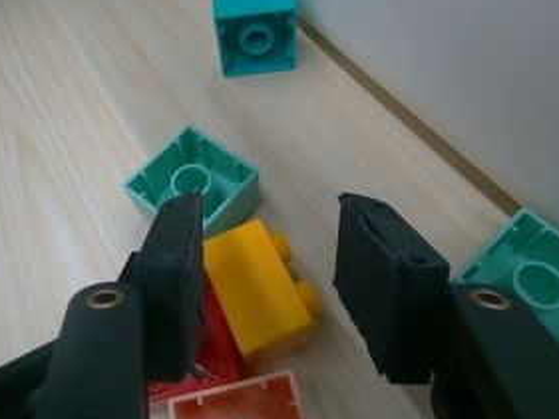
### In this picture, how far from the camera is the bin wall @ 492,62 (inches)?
4.7

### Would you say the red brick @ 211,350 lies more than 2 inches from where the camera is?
Yes.

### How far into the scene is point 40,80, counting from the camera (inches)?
7.4

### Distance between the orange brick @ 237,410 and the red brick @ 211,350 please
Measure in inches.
0.6

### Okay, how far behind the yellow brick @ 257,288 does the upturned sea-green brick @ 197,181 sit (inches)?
1.2

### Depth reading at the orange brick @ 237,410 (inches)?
4.3

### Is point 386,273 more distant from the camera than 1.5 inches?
Yes.

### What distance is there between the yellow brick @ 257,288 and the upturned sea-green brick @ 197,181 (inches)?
1.9

